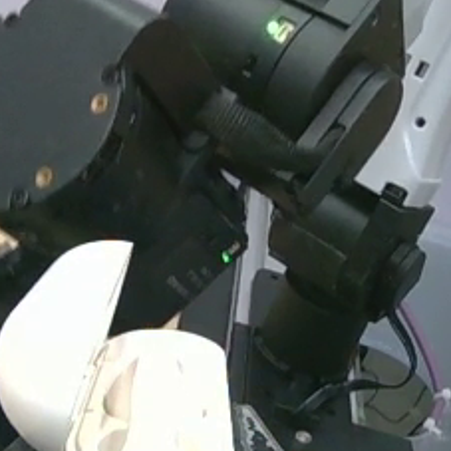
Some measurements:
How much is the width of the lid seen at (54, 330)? 1.4 centimeters
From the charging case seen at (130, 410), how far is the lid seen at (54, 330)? Close to 1.6 centimeters.
